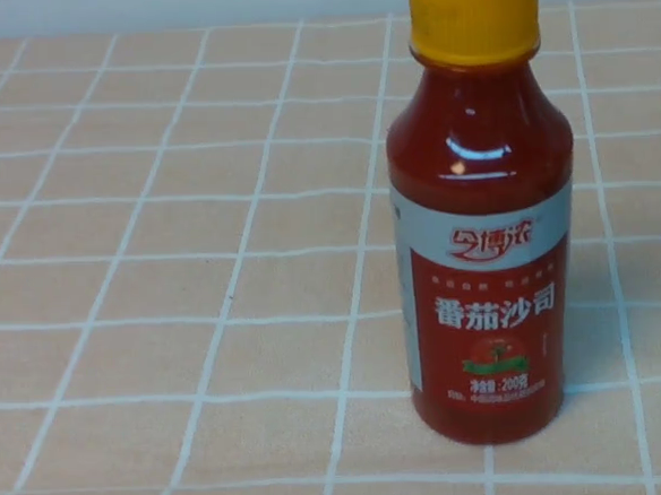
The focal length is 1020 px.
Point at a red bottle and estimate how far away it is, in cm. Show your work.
Location: (478, 146)
Opposite edges: (391, 180), (571, 180)
Apparent span = 571 - 391 = 180 px
Real span ≈ 4.7 cm
Depth = focal length * real span / apparent span = 1020 * 4.7 / 180 = 26.6 cm
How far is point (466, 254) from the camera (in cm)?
26.8
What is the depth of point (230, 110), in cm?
48.7
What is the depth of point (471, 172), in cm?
25.4
